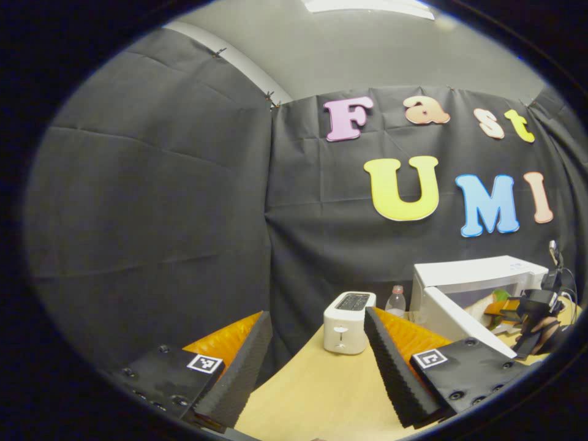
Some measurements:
Find the distance between the white toaster seen at <348, 321> and the camera. [inches] Reply in plain English. -> 17.7 inches, roughly.
Please tell me the depth of pixel <456, 277> as seen from the camera. [inches] Reply in plain English. -> Somewhere near 15.0 inches.
Kindly provide the distance between the white toaster seen at <348, 321> and pixel <390, 83>. [inches] Reply in plain English. -> That's roughly 113.5 inches.
Estimate how far pixel <396, 251> lies from pixel <383, 204> in the physical scene. [inches] Reply in plain English. -> Straight line: 9.6 inches.
What's the depth of pixel <345, 264> in this frame in inches? Reply in plain English. -> Estimated at 32.9 inches.
Which is the more faraway one, pixel <418, 198> or pixel <390, 83>? Reply in plain English. -> Probably pixel <390, 83>.
